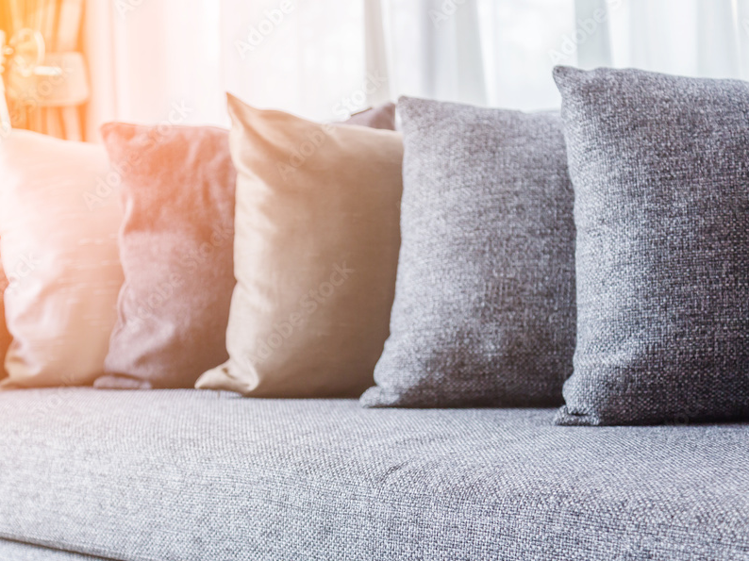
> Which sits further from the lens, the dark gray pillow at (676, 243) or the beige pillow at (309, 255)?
beige pillow
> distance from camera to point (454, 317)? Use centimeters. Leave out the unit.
184.6
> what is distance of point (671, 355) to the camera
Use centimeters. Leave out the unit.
167.6
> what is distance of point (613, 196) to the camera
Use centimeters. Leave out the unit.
172.8
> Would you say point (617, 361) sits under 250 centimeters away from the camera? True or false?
True
